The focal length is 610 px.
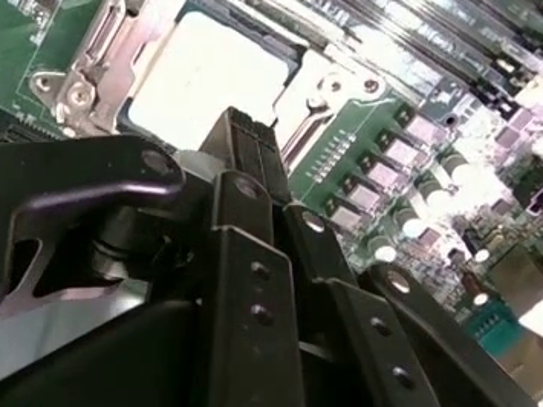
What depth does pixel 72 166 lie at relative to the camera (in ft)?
0.32

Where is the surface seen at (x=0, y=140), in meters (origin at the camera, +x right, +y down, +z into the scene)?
(-0.089, -0.021, 0.189)

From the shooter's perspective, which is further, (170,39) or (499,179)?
(499,179)

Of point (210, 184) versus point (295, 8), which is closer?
point (210, 184)

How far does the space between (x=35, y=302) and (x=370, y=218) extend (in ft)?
0.51

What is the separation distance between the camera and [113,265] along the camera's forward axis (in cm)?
10.8

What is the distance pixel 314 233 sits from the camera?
12.5 cm

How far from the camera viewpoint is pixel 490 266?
25.3 centimetres

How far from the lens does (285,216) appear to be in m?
0.13

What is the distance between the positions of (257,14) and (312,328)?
4.60 inches

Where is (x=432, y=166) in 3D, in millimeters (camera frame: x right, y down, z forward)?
(57, -14, 226)

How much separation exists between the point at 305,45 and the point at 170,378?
140mm

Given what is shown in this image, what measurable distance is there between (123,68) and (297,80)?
0.183 feet

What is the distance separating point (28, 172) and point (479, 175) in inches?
7.09

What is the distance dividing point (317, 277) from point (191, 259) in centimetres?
2.3

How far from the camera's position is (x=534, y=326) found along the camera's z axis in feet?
0.76

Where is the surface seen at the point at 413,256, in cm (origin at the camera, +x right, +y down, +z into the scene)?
(5.5, 2.1, 24.7)

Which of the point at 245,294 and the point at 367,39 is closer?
the point at 245,294

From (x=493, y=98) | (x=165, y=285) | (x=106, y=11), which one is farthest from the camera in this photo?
(x=493, y=98)

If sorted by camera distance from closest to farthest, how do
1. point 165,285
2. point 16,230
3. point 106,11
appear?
point 16,230
point 165,285
point 106,11

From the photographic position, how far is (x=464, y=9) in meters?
0.20

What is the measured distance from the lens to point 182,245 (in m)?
0.11

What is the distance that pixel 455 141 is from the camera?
0.727ft
